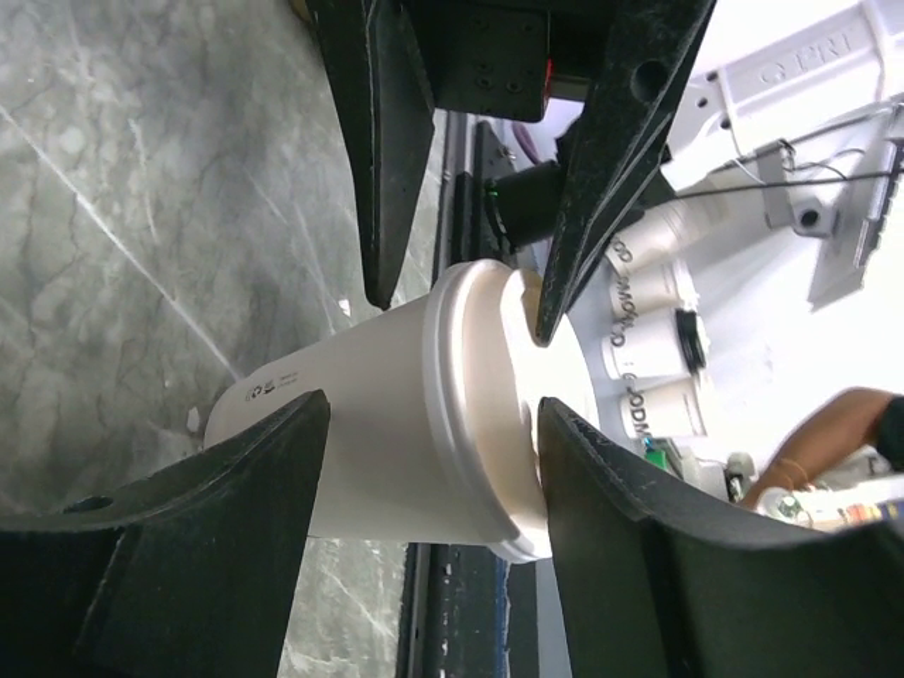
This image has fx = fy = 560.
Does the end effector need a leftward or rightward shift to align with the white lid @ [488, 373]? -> Right
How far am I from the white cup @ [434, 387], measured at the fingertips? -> 2.1 cm
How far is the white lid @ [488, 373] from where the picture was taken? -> 13.3 cm
